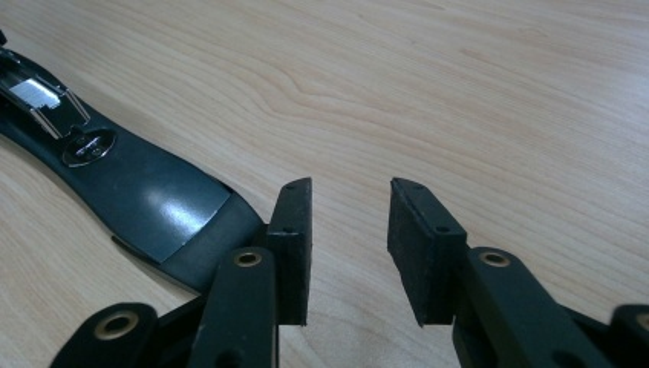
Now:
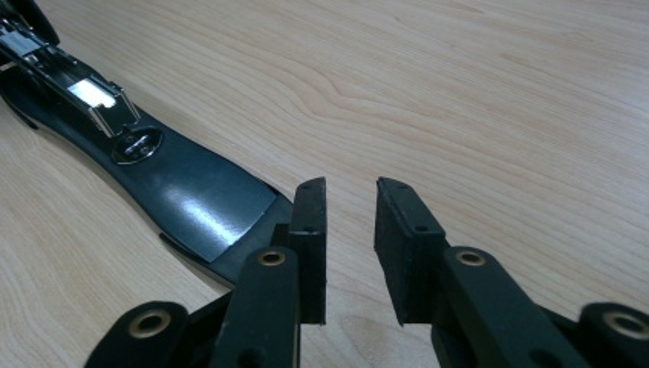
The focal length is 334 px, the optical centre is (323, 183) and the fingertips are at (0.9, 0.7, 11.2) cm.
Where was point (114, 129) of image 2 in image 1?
[60, 130]
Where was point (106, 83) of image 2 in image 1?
[52, 83]
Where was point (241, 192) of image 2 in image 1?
[195, 191]
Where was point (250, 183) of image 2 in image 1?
[204, 182]
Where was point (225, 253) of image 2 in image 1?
[176, 253]
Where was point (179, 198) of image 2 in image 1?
[132, 199]
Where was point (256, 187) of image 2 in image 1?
[211, 185]
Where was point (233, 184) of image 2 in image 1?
[187, 184]
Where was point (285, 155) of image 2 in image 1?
[244, 153]
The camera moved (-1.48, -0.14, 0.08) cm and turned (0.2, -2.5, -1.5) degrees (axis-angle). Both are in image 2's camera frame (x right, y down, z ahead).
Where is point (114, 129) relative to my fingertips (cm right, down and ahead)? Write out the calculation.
Same point in image 1: (60, 130)
Lens distortion: small
Without the rotation = (60, 130) rotated by (-0.2, 2.5, 1.5) degrees = (84, 126)
Disparity in x = 84 − 114 = -30 px
Pixels from centre = 84 − 323 = -239 px
Depth = (focal length × move right − pixels from centre × move ahead) / disparity = (334 × (-1.48) − (-239) × 0.08) / (-30) = (-494.32 − (-19.12)) / (-30) = -475.2 / (-30) = 15.8 cm
Right of the camera = (x − centre x) × depth / focal length = (114 − 323) × 15.8 / 334 = -9.9 cm
Down from the camera = (y − centre y) × depth / focal length = (129 − 183) × 15.8 / 334 = -2.6 cm
From the fingertips = (right, down, depth) − fingertips = (-9.9, -2.6, 15.8) − (0.9, 0.7, 11.2) = (-10.8, -3.3, 4.6) cm
Would closing now pinch that exact spot? no
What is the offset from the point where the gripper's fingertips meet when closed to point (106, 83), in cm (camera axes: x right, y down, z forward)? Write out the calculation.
Same point in image 1: (52, 83)
Lens distortion: small
Without the rotation = (52, 83) rotated by (-0.2, 2.5, 1.5) degrees = (78, 81)
Disparity in x = 78 − 106 = -28 px
Pixels from centre = 78 − 323 = -245 px
Depth = (focal length × move right − pixels from centre × move ahead) / disparity = (334 × (-1.48) − (-245) × 0.08) / (-28) = (-494.32 − (-19.6)) / (-28) = -474.72 / (-28) = 17.0 cm
Right of the camera = (x − centre x) × depth / focal length = (106 − 323) × 17.0 / 334 = -11.0 cm
Down from the camera = (y − centre y) × depth / focal length = (83 − 183) × 17.0 / 334 = -5.1 cm
From the fingertips = (right, down, depth) − fingertips = (-11.0, -5.1, 17.0) − (0.9, 0.7, 11.2) = (-11.9, -5.8, 5.8) cm
Would closing now pinch that exact spot? no
